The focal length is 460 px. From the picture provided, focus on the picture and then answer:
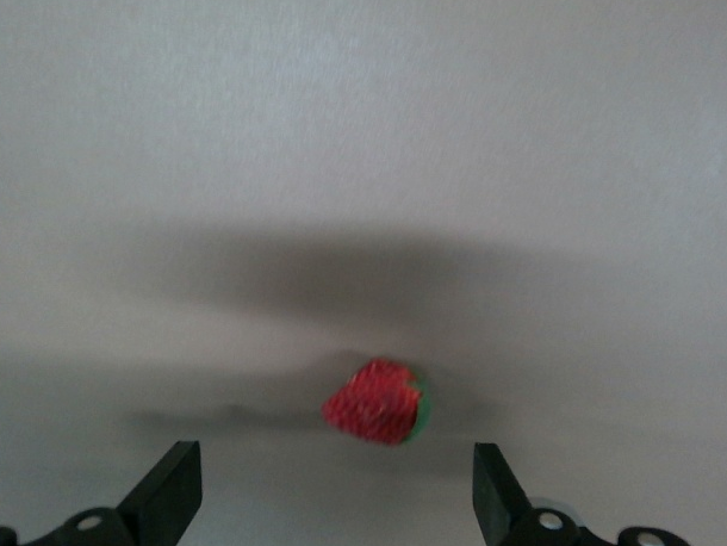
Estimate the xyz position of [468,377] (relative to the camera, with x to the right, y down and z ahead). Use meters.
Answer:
(0.043, 0.042, 0.186)

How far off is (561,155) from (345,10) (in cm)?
9.3

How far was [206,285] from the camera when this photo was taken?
0.172 metres

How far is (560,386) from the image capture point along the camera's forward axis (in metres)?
0.190

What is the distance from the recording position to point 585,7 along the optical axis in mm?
160

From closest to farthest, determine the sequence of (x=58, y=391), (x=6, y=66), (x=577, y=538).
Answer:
(x=577, y=538)
(x=6, y=66)
(x=58, y=391)

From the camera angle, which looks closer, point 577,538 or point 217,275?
point 577,538

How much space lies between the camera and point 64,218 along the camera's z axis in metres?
0.163

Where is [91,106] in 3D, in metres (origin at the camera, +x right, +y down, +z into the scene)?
(-0.092, -0.056, 0.157)

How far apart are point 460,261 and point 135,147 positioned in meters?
0.124

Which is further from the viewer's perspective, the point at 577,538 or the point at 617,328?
the point at 617,328

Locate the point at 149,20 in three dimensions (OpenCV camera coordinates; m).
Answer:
(-0.070, -0.083, 0.152)

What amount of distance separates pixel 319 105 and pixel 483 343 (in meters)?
0.109

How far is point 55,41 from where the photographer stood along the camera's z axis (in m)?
0.152

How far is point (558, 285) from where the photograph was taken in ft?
0.593

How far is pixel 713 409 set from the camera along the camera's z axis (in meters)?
0.197

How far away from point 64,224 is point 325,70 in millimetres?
107

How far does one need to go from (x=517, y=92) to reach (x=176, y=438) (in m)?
0.185

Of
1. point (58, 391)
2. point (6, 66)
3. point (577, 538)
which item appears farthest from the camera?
point (58, 391)

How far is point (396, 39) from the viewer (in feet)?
0.520

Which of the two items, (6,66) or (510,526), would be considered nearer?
(510,526)

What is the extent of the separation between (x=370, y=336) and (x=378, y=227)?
1.68 inches

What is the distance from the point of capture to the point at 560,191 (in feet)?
0.568
